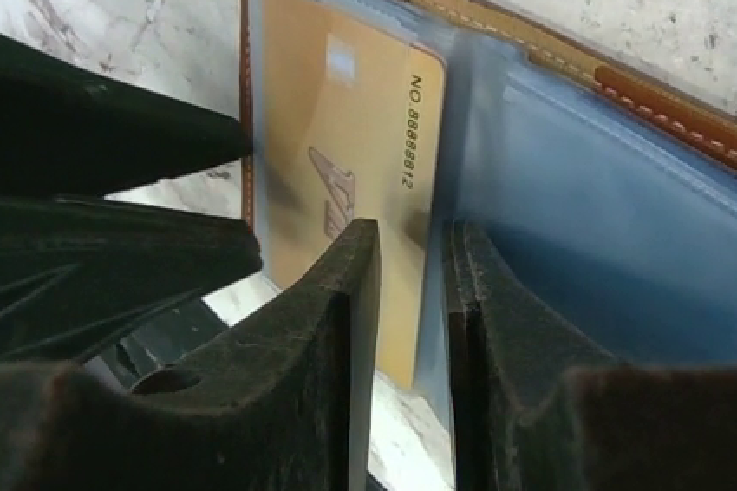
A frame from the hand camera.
How much more forward travel do the fingers need to be level with the tan credit card? (Unit: centimetres) Answer in JSON. -> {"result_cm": 2.7}
Is the tan credit card right of the gripper or left of it? Answer in JSON. -> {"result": "left"}
